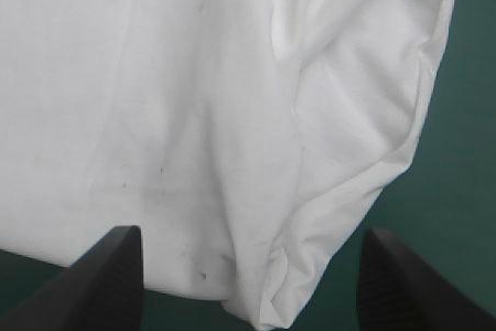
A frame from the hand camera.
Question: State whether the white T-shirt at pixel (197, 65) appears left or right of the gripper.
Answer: left

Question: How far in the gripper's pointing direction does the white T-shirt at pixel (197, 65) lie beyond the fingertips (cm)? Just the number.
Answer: 15.6

